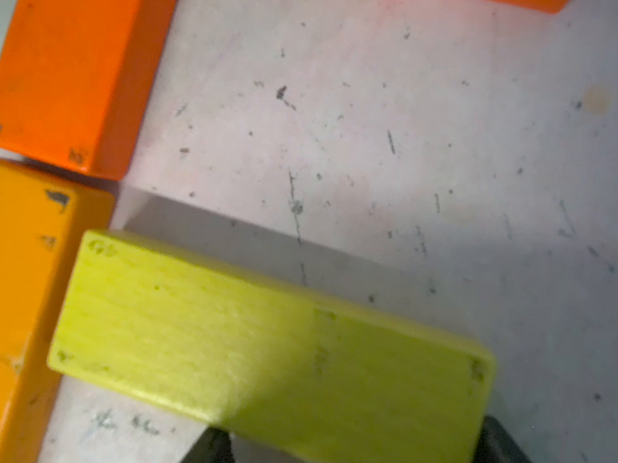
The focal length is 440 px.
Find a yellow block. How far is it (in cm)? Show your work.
Pixel: (352, 387)
Opposite edges: (65, 299), (479, 430)
Apparent size = √((479 - 65)² + (430 - 299)²) = 434 px
True size ≈ 8.6 cm
Distance = focal length × true size / apparent size = 440 × 8.6 / 434 = 8.7 cm
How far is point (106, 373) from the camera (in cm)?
8.9
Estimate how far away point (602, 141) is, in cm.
9.8
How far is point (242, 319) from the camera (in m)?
0.088
